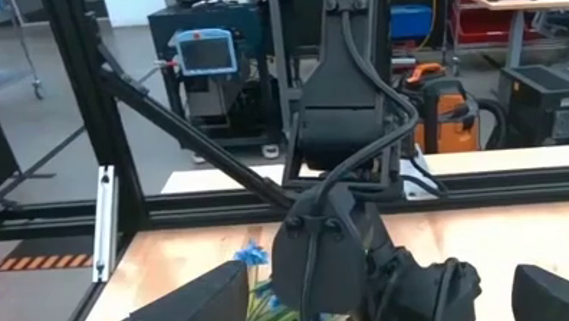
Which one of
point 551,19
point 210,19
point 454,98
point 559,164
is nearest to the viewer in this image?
point 559,164

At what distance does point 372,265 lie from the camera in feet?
1.10

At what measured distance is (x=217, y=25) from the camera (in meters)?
2.57

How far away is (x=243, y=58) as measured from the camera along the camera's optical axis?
2.68 metres

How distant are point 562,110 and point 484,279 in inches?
72.02

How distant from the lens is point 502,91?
2.36 metres

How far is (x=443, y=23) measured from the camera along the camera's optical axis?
393.5cm

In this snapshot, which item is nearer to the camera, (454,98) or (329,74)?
(329,74)

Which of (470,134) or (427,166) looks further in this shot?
(470,134)

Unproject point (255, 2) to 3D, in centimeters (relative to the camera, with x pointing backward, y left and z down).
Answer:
(-256.8, 14.4, -83.2)

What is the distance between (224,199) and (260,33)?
79.43 inches

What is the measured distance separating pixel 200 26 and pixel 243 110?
612mm

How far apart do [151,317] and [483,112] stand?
254.4cm

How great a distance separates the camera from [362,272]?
0.877 ft

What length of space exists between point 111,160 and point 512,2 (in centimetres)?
289.0

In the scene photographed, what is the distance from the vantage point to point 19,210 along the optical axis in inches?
29.33

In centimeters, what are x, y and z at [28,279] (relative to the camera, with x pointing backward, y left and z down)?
(-203.9, 106.5, 50.4)

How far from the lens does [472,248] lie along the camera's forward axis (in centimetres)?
55.8

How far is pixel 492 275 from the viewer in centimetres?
50.7

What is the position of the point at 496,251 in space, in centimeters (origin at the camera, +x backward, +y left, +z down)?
(-54.5, -26.5, 11.2)

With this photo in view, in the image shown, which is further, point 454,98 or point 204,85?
point 204,85

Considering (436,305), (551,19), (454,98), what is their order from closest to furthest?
1. (436,305)
2. (454,98)
3. (551,19)

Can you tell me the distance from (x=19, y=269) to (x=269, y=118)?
5.083 ft
